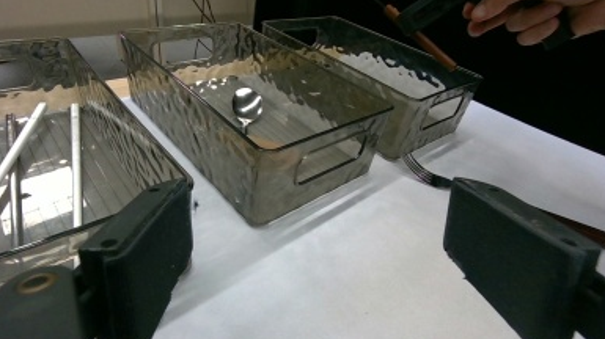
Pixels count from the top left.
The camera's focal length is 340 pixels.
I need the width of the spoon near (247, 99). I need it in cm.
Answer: Maybe 3.2 centimeters.
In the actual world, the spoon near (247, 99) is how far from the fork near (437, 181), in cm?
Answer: That's roughly 22.4 centimeters.
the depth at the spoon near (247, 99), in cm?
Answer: About 38.8 centimeters.
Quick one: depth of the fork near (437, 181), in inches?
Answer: Roughly 13.9 inches.
